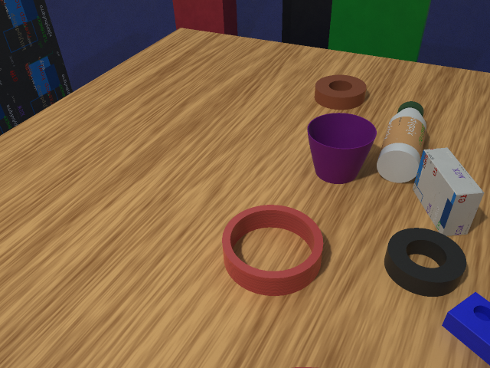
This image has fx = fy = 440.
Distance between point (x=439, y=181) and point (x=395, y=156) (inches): 2.4
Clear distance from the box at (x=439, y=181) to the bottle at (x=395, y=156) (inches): 0.2
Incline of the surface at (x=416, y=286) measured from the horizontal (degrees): 90
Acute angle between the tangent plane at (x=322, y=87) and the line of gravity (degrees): 90
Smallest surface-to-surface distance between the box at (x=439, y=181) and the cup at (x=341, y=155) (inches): 1.8
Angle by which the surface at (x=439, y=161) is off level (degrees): 1
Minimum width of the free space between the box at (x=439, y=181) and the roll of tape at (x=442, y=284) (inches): 0.6
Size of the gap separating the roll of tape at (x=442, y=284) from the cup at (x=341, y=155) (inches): 3.6
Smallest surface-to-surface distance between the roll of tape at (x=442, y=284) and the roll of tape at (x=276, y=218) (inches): 2.2
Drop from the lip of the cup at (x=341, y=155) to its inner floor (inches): 2.1
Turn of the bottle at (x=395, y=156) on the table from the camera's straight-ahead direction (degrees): 23
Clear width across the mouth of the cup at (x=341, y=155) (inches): 2.7
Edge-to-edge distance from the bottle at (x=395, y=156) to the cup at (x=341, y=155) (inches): 0.5
